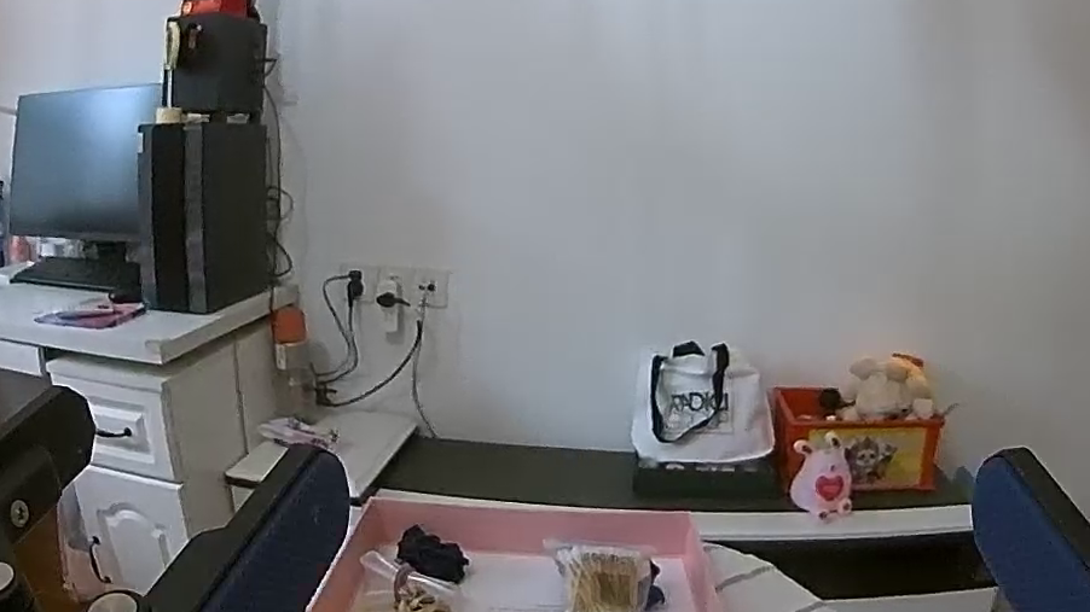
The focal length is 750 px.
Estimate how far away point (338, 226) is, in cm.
158.4
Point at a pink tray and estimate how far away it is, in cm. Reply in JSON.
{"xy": [480, 528], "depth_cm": 61.1}
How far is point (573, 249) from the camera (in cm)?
159.6
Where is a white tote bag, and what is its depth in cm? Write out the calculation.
Position in the image: (701, 402)
Endpoints: (637, 403), (766, 403)
Size in the image = 766 - 637 = 129 px
Physical size: about 26.8 cm
Depth = focal length * physical size / size in the image = 750 * 26.8 / 129 = 155.8 cm
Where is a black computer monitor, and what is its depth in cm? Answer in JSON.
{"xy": [76, 140], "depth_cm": 140.3}
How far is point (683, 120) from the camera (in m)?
1.575
